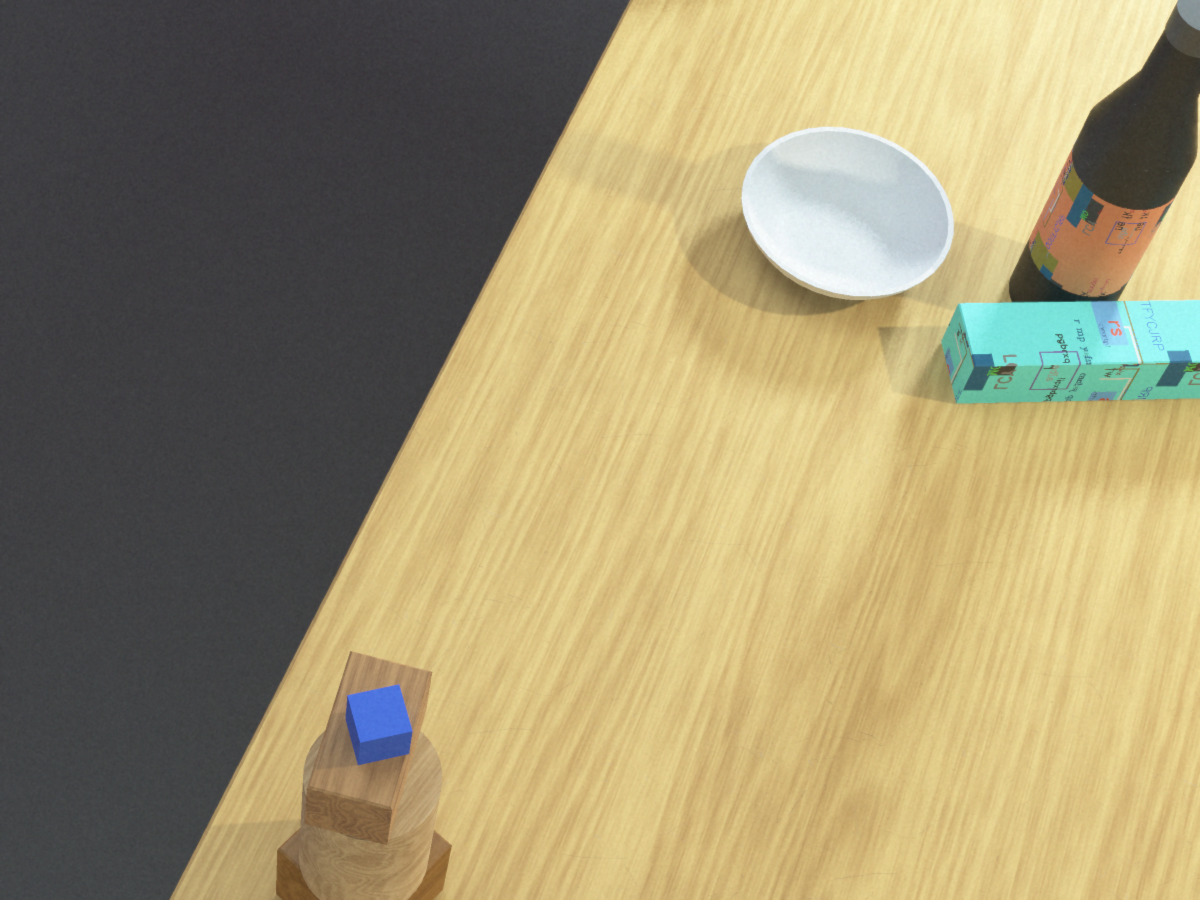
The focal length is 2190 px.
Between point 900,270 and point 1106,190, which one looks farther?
point 900,270

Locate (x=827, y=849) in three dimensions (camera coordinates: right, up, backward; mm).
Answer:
(109, -191, -1047)

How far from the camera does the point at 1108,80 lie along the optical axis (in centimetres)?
135.4

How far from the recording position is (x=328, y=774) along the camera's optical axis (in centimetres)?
84.7

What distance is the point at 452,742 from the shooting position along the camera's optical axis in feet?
3.447

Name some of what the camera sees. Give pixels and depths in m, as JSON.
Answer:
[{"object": "block", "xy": [372, 784], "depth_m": 0.848}, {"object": "cube", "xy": [378, 724], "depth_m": 0.839}]

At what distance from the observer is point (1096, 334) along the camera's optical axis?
1.194 meters

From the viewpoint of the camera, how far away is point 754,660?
1098 mm

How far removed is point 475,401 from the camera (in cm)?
116.0

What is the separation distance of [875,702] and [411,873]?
0.923 feet

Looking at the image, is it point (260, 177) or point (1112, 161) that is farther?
point (260, 177)

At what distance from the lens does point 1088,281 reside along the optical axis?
1.194 meters

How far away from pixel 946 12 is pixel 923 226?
19.0 cm

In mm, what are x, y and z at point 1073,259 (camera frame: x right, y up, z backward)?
(256, 103, -1185)

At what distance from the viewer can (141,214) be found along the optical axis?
2.361 metres

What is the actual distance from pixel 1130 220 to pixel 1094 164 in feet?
0.128

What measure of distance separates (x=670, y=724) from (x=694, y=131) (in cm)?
38.6

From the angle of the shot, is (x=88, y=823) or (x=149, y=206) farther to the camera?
(x=149, y=206)
